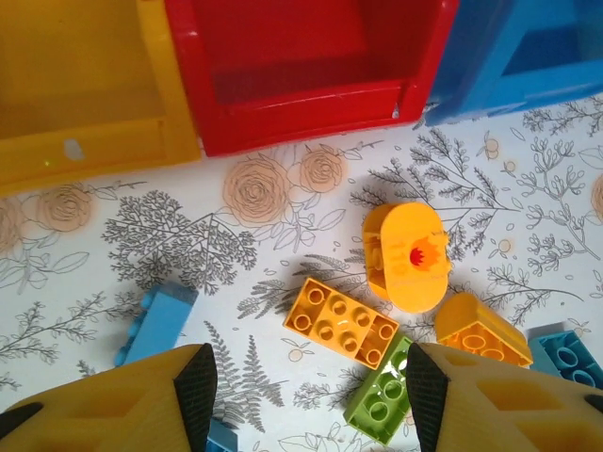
**Question:** Looking at the gripper, is the orange brick off to its left or its right?
A) right
B) left
**Answer:** A) right

**Question:** 4 centimeters forward along the gripper axis — would that still leave it short of the orange brick?
A) Yes
B) No
**Answer:** A) Yes

